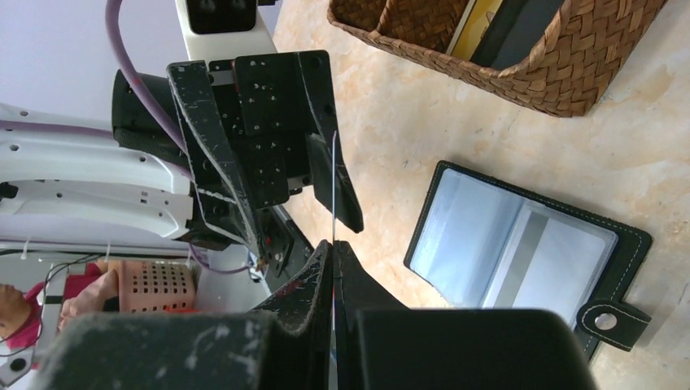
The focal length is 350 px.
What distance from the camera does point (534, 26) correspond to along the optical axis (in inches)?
9.94

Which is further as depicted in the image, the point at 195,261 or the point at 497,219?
the point at 195,261

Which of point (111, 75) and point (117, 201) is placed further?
point (111, 75)

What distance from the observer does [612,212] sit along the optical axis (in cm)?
20.7

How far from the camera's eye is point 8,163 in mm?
318

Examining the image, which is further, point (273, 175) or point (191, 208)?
point (191, 208)

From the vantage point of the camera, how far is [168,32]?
0.664 metres

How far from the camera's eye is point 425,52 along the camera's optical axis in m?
0.241

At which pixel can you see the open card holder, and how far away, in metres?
(521,248), 0.241 metres

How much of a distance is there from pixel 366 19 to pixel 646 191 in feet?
1.019

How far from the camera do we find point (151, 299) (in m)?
0.859

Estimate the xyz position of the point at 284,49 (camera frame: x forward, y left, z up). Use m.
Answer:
(0.667, 0.116, 0.282)

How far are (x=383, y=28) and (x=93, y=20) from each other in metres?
0.593

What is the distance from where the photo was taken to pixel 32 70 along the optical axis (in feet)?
1.960

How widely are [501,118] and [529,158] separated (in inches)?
1.66

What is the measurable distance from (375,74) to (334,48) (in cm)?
12.3

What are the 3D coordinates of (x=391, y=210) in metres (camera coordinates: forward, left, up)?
(0.365, -0.048, -0.014)

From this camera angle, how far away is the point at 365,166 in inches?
16.15
